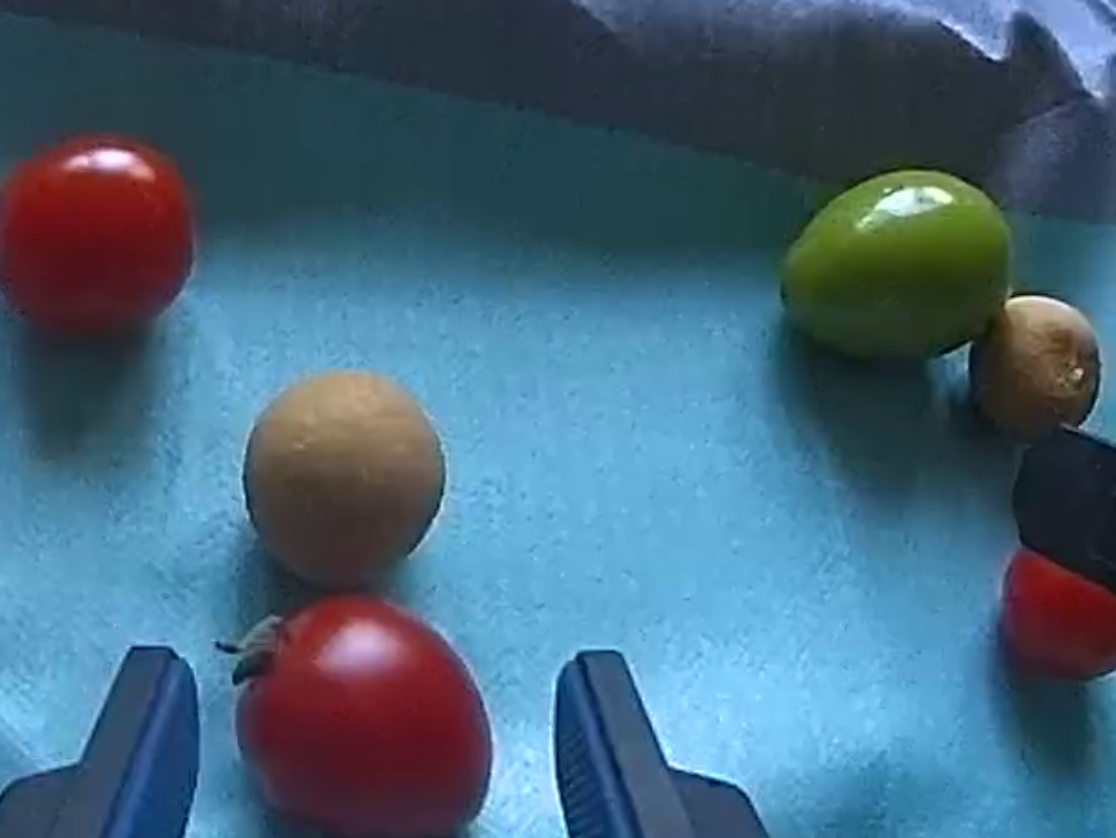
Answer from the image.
Up or down in the image: which way must the small tan fruit at (x=344, y=459) move to reach the green fruit at (x=905, y=264)?
Answer: up
From what you can see, is the small tan fruit at (x=344, y=459) too wide to fit between fingers opened to 40 mm? Write 1 for yes and 0 for no.
Answer: 0
Which way across the photo must the green fruit at (x=905, y=264) be dragged so that it reaches the small tan fruit at (x=344, y=459)? Answer right or left.
Answer: left
